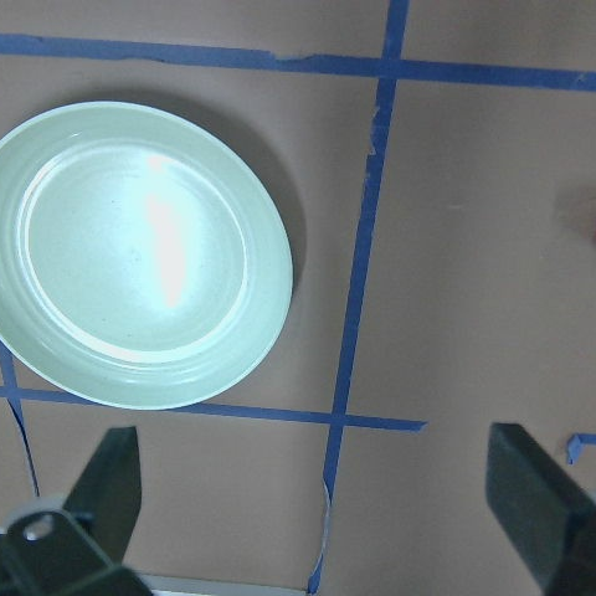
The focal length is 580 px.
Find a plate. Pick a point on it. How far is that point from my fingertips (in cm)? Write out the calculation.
Where the fingertips would meet: at (312, 437), depth ≈ 15.9 cm
Plate: at (127, 253), depth ≈ 35.6 cm
Ahead = object depth - fingertip depth = 35.6 - 15.9 = 19.7 cm
Right of the fingertips ≈ -9.9 cm
Down from the fingertips ≈ -6.5 cm
Straight-line distance = √(ahead² + right² + down²) = √(19.7² + (-9.9)² + (-6.5)²) = 23.0 cm
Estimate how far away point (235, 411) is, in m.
0.414
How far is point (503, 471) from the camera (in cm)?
13.5
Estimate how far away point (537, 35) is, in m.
0.293
